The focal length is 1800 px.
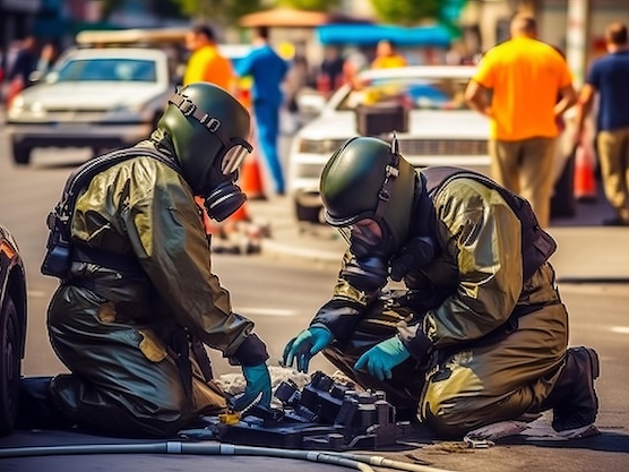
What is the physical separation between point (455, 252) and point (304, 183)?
373 inches

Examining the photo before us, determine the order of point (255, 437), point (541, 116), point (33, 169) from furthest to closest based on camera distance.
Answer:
point (33, 169), point (541, 116), point (255, 437)

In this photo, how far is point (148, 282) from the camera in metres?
7.53

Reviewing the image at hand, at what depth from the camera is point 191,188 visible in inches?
298

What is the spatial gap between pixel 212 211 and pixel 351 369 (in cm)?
101

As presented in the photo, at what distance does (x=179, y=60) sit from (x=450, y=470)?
24.7 m

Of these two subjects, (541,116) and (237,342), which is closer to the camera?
(237,342)

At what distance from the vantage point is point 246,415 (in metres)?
7.52

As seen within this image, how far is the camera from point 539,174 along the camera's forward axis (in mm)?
15084

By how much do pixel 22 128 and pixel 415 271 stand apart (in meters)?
18.6

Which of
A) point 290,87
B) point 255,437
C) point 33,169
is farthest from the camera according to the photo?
point 290,87

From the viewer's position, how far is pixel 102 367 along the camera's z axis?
749cm

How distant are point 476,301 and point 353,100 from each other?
36.5ft

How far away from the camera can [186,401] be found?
7569mm

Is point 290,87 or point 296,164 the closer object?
point 296,164

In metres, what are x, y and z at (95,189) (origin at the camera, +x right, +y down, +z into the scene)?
(-0.91, -0.19, 7.50)

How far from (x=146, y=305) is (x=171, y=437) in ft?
1.85

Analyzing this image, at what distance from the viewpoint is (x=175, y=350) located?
7.69 metres

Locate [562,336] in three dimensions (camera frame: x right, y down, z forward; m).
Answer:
(1.06, 0.43, 7.71)

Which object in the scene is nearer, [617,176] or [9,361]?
[9,361]

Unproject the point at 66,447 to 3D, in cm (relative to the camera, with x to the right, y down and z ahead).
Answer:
(-97, 83, 708)

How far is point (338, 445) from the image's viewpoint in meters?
7.29

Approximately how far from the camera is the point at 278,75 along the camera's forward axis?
21409 millimetres
